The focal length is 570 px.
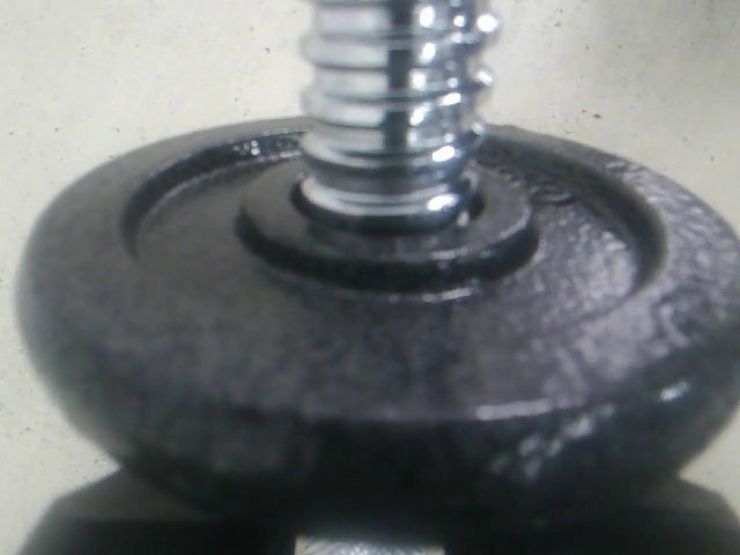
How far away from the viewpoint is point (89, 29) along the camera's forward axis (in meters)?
0.260

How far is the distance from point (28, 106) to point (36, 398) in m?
0.129

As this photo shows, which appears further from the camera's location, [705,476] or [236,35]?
[236,35]

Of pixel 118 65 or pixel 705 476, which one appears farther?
pixel 118 65

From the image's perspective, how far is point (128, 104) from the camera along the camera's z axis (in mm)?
254

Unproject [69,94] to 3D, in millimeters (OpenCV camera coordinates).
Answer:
(-133, -70, 258)

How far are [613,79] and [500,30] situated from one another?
0.050m

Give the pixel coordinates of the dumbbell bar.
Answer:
[393,104]

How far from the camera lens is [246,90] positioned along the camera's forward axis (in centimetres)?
24.9

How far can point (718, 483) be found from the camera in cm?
21.2

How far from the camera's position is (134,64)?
256 millimetres

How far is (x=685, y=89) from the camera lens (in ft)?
0.756

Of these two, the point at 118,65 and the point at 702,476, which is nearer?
the point at 702,476

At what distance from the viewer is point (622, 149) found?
0.231 meters

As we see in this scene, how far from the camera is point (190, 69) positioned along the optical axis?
0.831 feet

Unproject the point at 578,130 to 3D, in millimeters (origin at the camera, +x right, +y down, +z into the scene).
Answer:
(86, -50, 233)

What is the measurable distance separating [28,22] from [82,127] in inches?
2.31

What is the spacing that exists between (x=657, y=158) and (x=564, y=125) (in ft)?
0.125
